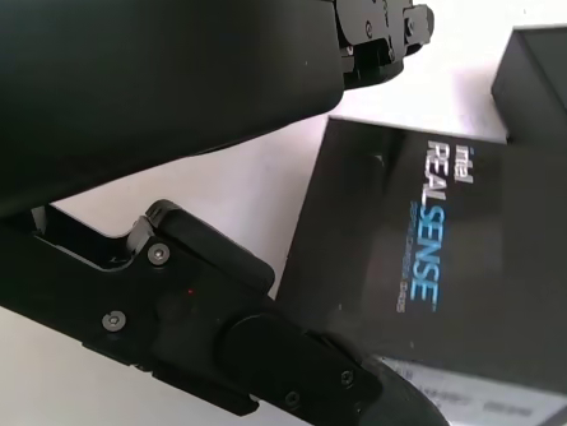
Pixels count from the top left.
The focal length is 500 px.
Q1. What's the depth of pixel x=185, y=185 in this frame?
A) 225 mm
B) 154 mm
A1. A) 225 mm

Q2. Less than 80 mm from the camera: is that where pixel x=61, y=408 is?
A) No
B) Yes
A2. A) No

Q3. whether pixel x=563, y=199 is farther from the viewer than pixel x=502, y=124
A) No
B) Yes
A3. A) No

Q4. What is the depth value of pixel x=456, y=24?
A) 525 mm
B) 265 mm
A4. B) 265 mm

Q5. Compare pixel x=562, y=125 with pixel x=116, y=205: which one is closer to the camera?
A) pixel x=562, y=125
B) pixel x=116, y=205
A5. A) pixel x=562, y=125

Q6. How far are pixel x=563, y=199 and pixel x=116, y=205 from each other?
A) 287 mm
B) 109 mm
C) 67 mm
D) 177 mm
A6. D) 177 mm

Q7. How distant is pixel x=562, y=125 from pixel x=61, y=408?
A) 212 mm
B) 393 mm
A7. A) 212 mm

